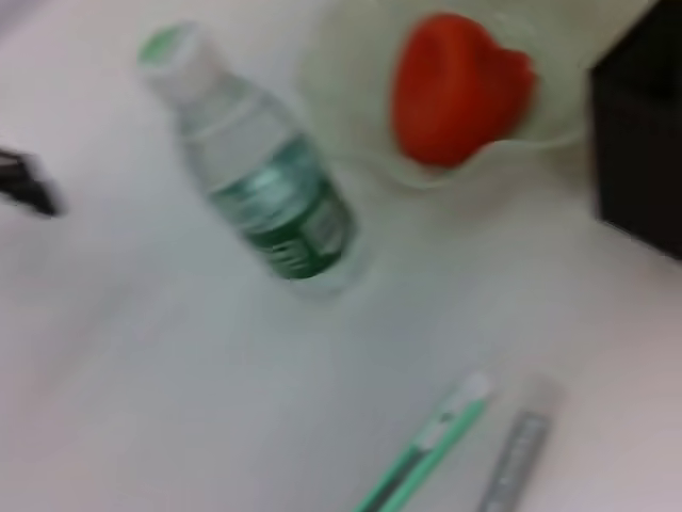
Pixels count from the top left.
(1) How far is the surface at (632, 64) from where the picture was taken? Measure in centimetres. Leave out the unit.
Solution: 28.1
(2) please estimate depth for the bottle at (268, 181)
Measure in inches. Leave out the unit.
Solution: 11.9
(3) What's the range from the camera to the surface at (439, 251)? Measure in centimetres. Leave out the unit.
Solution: 37.7
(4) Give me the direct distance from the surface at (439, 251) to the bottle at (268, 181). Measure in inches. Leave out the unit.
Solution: 4.8
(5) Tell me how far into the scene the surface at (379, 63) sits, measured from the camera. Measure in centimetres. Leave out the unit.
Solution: 45.0
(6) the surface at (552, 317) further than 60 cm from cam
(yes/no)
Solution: no
